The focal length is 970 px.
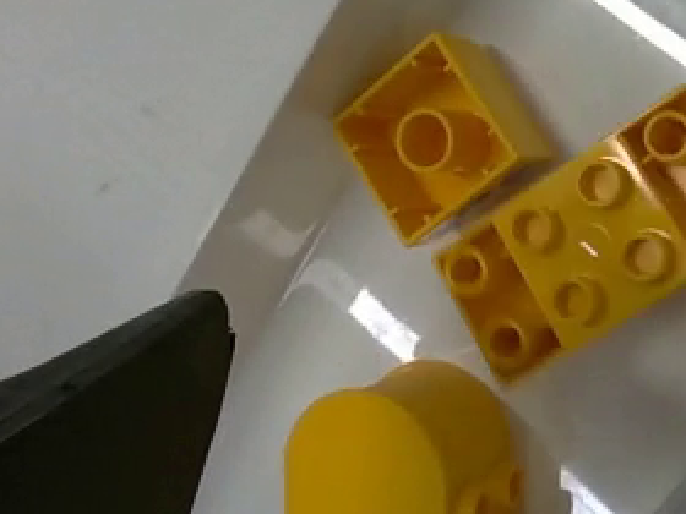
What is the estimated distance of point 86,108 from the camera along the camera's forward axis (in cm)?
27.6

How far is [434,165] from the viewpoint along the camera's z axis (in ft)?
0.620

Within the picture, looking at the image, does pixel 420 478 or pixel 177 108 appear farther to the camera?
pixel 177 108

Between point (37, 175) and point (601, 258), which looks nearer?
point (601, 258)

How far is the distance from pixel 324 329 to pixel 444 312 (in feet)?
0.108

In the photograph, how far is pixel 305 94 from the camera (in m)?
0.191

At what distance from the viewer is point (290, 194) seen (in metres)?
0.214

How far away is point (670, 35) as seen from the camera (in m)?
0.182

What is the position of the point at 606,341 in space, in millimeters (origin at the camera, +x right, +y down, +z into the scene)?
(55, 18, 196)

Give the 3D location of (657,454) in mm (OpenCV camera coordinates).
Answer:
(64, 41, 192)

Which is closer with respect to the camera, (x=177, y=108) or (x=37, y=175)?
(x=177, y=108)

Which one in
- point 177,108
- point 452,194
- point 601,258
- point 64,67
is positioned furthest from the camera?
point 64,67

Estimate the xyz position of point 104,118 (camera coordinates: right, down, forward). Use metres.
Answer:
(-0.063, -0.038, 0.273)

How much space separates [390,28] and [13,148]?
143 mm

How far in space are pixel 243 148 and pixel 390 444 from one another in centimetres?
9.1

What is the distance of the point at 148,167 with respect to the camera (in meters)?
0.266

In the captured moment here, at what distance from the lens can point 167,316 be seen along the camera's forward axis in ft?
0.456

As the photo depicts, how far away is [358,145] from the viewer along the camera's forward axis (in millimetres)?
203

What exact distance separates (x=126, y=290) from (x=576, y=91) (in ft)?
0.453

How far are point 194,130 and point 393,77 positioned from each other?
77mm

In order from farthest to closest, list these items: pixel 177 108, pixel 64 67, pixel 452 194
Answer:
pixel 64 67 > pixel 177 108 > pixel 452 194

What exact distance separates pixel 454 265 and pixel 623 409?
4.7 centimetres

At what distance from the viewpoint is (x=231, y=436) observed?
0.837 feet
